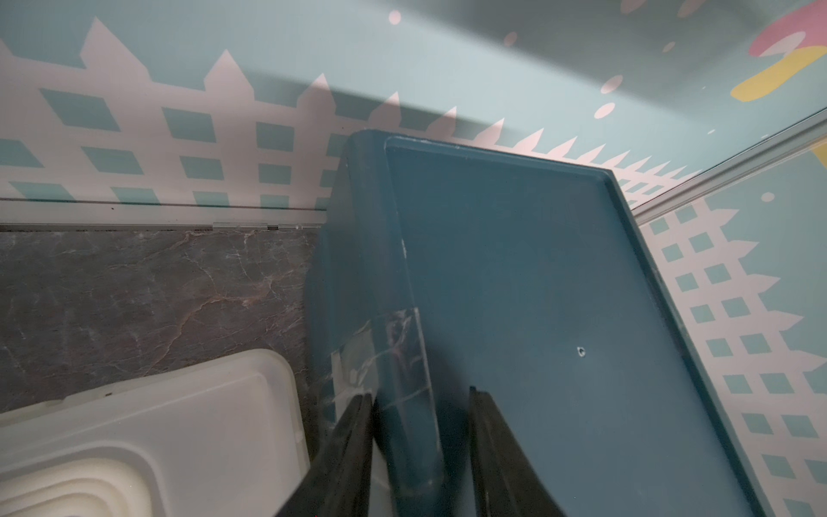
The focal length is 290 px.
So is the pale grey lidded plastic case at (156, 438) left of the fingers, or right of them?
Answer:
I'd say left.
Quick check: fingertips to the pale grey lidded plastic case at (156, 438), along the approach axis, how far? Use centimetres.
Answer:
Estimated 1.8cm.
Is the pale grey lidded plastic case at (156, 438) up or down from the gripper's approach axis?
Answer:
You'd move down.
